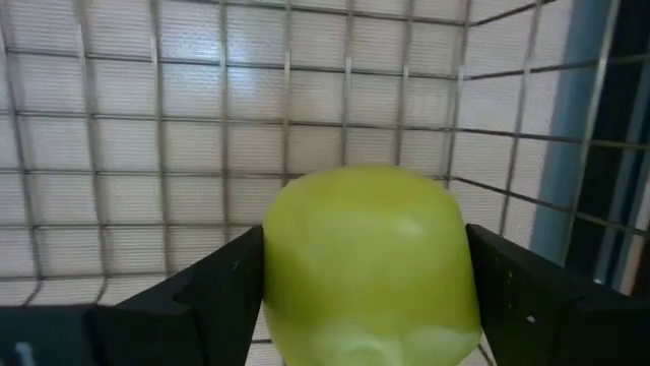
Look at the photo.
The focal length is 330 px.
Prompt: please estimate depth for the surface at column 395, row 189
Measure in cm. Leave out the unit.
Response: 10.1

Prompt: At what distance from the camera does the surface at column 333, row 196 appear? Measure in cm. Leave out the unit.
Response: 9.9

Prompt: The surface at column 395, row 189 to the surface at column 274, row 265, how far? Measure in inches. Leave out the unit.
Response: 1.7

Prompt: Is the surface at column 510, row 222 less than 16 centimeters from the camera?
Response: No.

